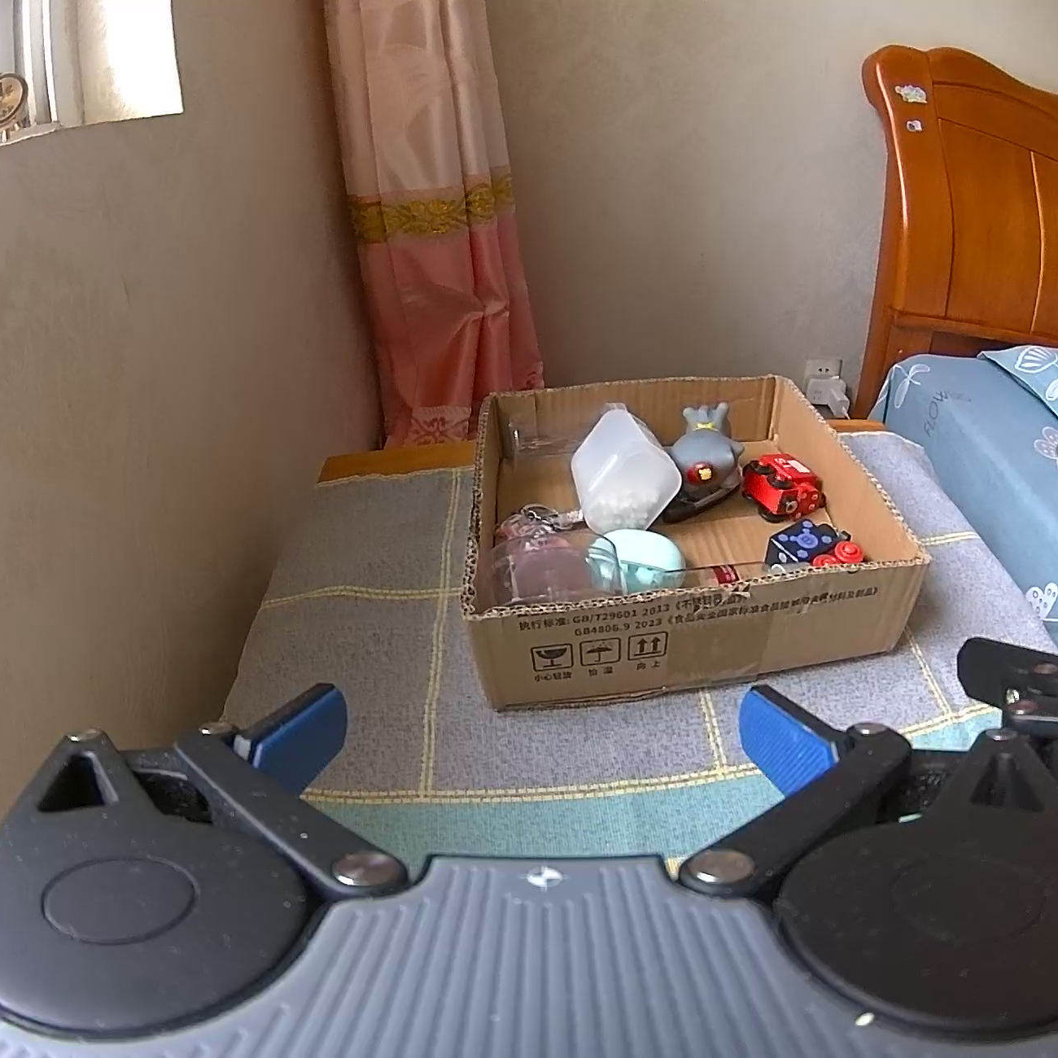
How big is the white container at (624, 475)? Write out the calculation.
Physical size ≈ 6.8 cm
Opposite edges: (583, 518), (654, 439)
Apparent size = √((654 − 583)² + (518 − 439)²) = 106 px
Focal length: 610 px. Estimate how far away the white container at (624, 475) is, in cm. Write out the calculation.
Distance = focal length × physical size / apparent size = 610 × 6.8 / 106 = 39.1 cm
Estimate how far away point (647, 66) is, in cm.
80.2
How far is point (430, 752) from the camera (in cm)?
31.1
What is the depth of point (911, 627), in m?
0.344
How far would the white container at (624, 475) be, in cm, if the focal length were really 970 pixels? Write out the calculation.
Distance = focal length × physical size / apparent size = 970 × 6.8 / 106 = 62.2 cm
